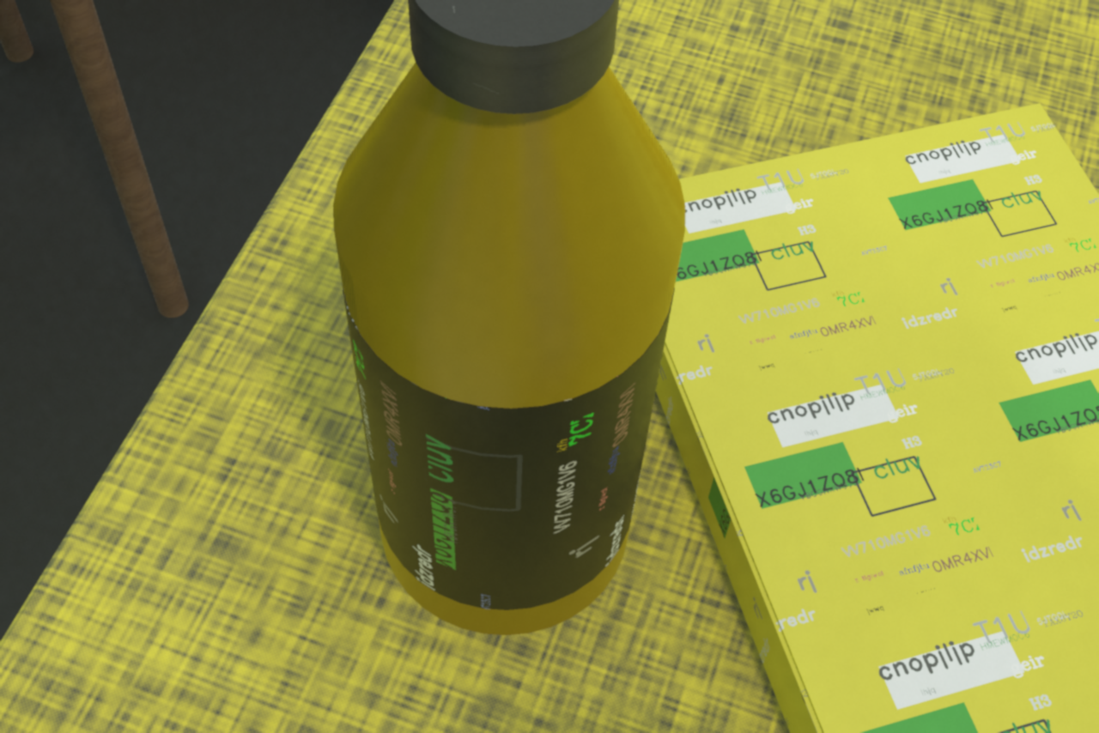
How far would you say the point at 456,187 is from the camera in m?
0.210

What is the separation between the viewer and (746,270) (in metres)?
0.356

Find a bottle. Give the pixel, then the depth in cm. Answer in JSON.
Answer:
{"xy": [507, 307], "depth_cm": 21.8}

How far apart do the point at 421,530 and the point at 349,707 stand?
0.052m

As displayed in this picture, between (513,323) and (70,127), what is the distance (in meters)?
1.314

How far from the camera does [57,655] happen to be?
0.316 metres

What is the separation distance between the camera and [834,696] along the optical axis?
296mm

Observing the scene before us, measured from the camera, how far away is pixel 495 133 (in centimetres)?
20.4

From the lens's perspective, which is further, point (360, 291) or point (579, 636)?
point (579, 636)

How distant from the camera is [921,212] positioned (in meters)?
0.368

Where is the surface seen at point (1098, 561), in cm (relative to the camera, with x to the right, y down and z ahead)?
(12.4, 4.4, 31.6)

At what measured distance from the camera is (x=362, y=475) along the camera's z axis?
0.343m

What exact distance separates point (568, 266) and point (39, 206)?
4.133ft

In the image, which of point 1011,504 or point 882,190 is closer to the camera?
point 1011,504

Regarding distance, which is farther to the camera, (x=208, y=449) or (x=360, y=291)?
(x=208, y=449)

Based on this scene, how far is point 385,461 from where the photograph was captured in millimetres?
277

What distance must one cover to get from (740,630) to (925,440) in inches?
2.46

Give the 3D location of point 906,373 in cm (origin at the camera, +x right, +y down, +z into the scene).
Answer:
(8.7, 0.2, 34.1)
